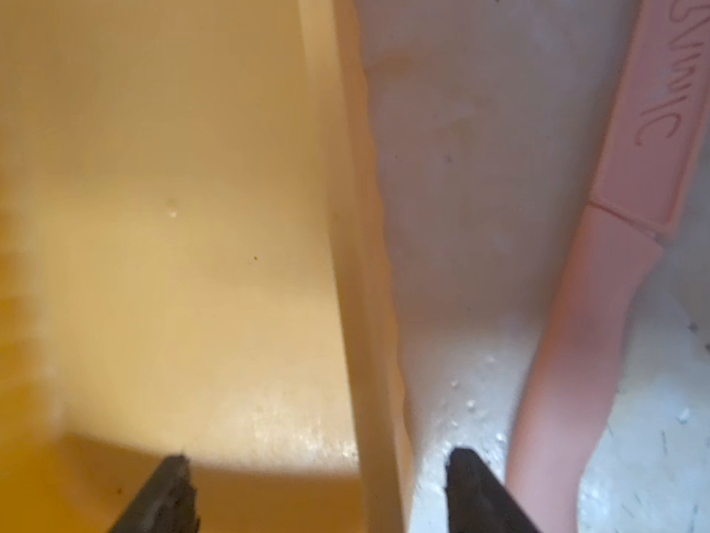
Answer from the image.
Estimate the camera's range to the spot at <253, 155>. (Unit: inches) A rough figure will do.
~6 in
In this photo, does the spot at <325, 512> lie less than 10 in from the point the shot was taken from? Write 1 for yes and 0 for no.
1
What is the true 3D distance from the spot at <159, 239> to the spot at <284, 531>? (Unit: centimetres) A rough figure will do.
~10 cm
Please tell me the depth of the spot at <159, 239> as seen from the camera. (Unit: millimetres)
~171 mm
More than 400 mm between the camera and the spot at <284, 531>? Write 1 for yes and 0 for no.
0
